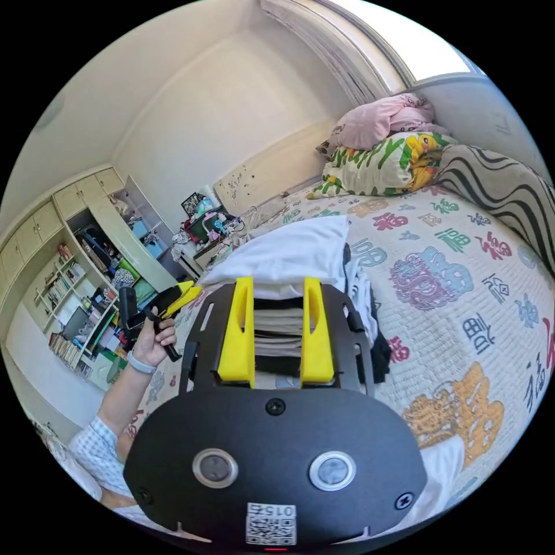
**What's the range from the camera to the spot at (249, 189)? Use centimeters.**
~171.1cm

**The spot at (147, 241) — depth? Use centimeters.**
~211.8cm

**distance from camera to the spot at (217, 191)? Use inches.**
~69.3in

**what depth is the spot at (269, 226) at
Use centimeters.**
~115.4cm

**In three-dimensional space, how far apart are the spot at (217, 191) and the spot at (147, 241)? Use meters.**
~1.500m

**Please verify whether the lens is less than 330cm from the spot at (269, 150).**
Yes

